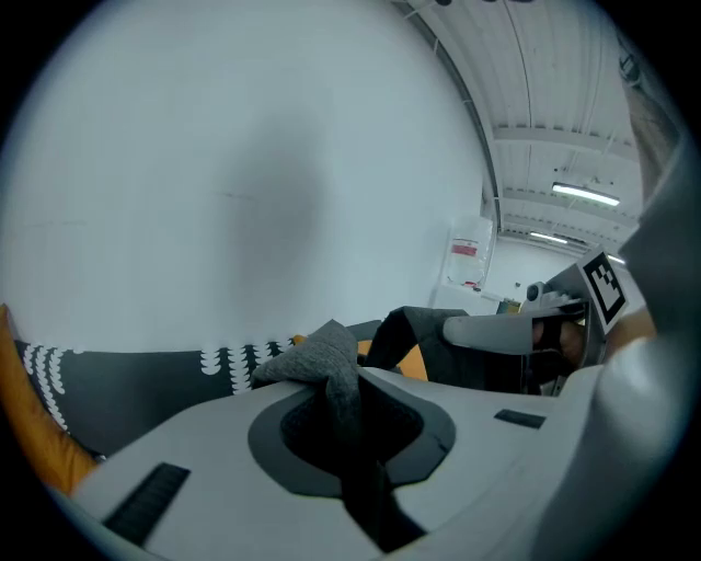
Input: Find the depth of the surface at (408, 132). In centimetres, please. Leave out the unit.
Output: 49.8
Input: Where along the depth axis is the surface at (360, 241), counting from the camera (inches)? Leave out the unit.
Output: 20.0
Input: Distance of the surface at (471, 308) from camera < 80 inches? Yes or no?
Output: yes
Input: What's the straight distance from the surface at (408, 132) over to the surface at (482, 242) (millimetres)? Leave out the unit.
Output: 713
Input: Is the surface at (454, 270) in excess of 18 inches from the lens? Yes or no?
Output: yes
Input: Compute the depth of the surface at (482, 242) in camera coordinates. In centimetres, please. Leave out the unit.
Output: 79.0
